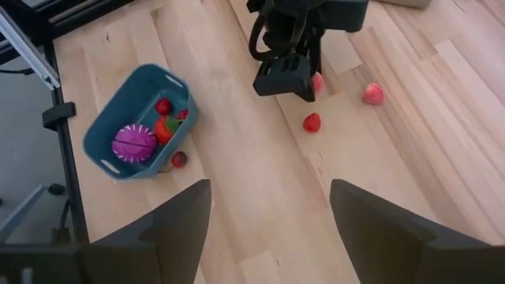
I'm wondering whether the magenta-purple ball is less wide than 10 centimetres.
Yep
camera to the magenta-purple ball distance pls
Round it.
35 centimetres
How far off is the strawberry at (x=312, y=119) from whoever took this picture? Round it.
35 centimetres
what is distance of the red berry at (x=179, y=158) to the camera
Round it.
36 centimetres
